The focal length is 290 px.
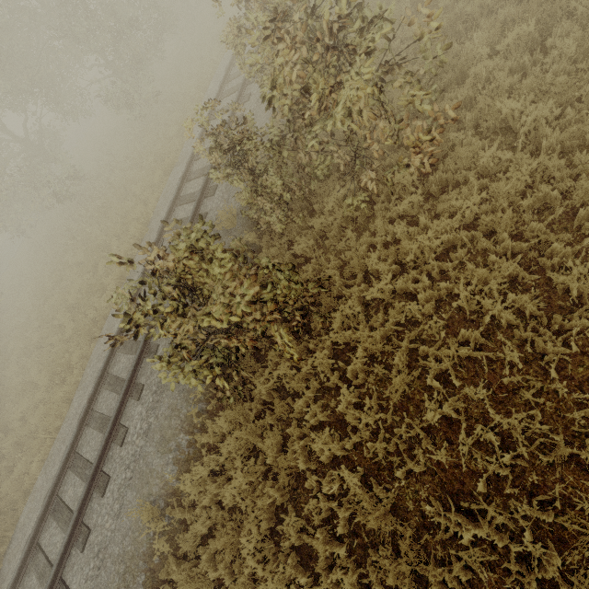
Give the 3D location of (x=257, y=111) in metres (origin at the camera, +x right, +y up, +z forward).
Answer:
(-1.29, 6.33, 10.21)

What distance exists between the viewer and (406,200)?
18.0 feet

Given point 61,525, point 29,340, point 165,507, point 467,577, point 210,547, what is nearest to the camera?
point 467,577

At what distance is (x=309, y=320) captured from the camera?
19.2 ft

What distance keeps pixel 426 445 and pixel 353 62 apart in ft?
19.0

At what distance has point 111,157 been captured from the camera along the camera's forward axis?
18422 millimetres

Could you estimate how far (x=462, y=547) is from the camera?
379 cm

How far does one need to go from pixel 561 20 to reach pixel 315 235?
19.7 feet

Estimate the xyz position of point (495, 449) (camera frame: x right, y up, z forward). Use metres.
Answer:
(2.72, -2.09, 3.98)

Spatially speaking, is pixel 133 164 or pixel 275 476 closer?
pixel 275 476

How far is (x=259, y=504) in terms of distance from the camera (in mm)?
4914

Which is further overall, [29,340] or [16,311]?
[16,311]

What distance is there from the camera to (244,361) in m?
6.30

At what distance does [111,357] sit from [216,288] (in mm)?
6128

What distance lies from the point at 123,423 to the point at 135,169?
1330cm

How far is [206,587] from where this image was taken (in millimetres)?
5066

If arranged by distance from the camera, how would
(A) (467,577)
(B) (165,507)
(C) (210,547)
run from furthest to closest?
(B) (165,507) > (C) (210,547) > (A) (467,577)

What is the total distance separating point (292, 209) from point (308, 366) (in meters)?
4.59

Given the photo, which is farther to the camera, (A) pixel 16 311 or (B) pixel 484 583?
(A) pixel 16 311

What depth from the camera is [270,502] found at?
5.13 meters

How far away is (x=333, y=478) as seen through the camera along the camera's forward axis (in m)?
4.91

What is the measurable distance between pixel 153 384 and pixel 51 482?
426 centimetres

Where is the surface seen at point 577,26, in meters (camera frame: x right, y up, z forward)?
(5.07, 4.81, 5.28)
